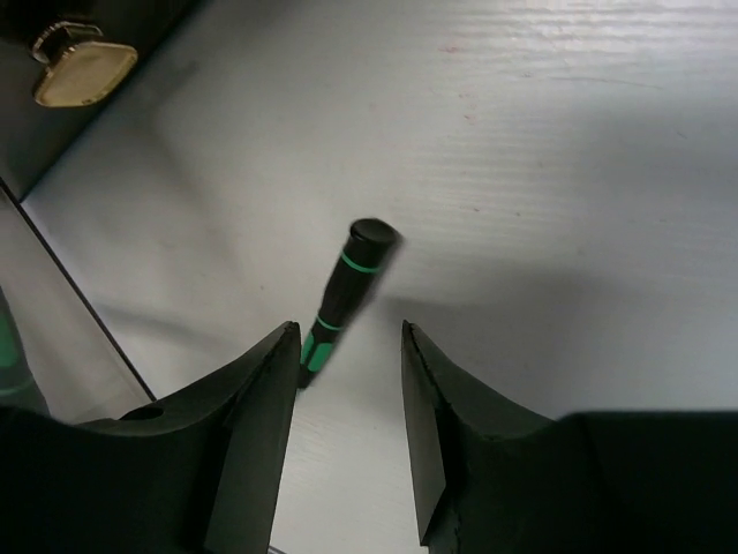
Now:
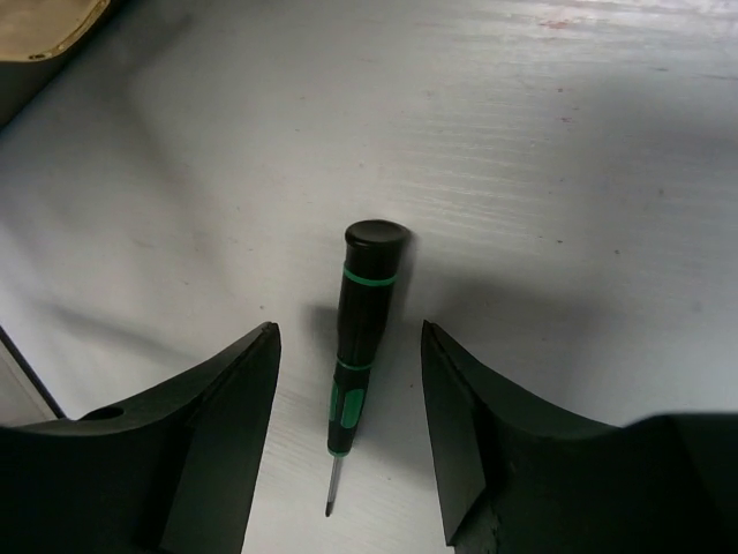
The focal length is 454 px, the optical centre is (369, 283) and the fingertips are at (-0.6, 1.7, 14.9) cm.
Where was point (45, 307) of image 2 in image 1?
[95, 308]
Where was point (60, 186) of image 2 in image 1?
[101, 203]
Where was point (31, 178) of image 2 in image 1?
[78, 199]
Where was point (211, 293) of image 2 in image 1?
[222, 280]
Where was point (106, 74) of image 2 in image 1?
[135, 111]
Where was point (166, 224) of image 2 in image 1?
[186, 227]
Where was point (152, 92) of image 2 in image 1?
[171, 123]
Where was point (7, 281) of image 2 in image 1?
[62, 289]
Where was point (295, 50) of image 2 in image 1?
[274, 83]
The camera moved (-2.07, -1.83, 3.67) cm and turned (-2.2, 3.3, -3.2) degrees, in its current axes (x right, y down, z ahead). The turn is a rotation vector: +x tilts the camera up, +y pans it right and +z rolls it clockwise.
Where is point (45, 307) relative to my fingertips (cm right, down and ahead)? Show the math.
Same point in image 1: (95, 308)
Lens distortion: small
With the camera's turn undone = (95, 308) rotated by (2.2, -3.3, 3.2) degrees = (58, 275)
Parallax in y = 275 - 307 = -32 px
Pixels from centre = 275 - 283 = -8 px
Depth = (focal length · move down - pixels from centre · move ahead) / parallax = (454 · (-1.83) - (-8) · 3.67) / (-32) = (-830.82 - (-29.36)) / (-32) = -801.46 / (-32) = 25.0 cm
Right of the camera ≈ -18.1 cm
Down from the camera ≈ 1.3 cm
Offset = (right, down, depth) - fingertips = (-18.1, 1.3, 25.0) - (-0.6, 1.7, 14.9) = (-17.5, -0.4, 10.1) cm
Between the fingers? no
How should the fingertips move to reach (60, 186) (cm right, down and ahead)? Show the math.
Same point in image 1: (101, 203)
Lens distortion: small
With the camera's turn undone = (101, 203) rotated by (2.2, -3.3, 3.2) degrees = (68, 165)
Parallax in y = 165 - 186 = -21 px
Pixels from centre = 165 - 283 = -118 px
Depth = (focal length · move down - pixels from centre · move ahead) / parallax = (454 · (-1.83) - (-118) · 3.67) / (-21) = (-830.82 - (-433.06)) / (-21) = -397.76 / (-21) = 18.9 cm
Right of the camera ≈ -13.0 cm
Down from the camera ≈ -4.1 cm
Offset = (right, down, depth) - fingertips = (-13.0, -4.1, 18.9) - (-0.6, 1.7, 14.9) = (-12.4, -5.8, 4.0) cm
Between the fingers? no
